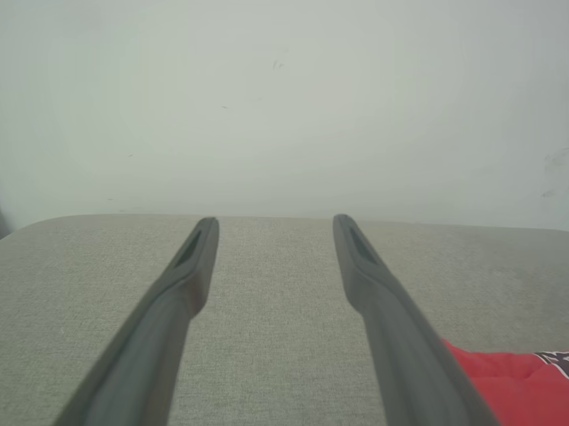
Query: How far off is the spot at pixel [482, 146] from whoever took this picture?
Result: 0.685 m
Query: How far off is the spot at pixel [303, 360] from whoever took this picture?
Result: 0.257 m
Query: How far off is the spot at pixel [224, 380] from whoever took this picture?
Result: 0.237 m
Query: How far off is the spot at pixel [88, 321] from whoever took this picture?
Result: 0.277 m
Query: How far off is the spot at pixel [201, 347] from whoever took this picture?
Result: 0.261 m
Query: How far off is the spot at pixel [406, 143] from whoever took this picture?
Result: 0.671 m
